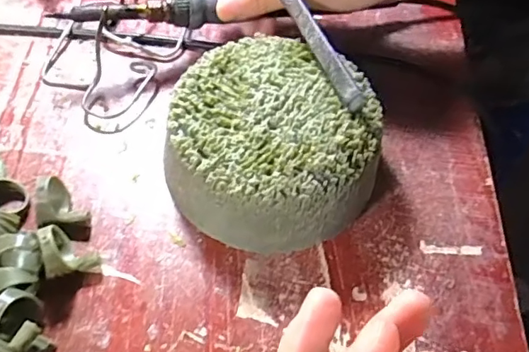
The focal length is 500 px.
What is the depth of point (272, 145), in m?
0.231
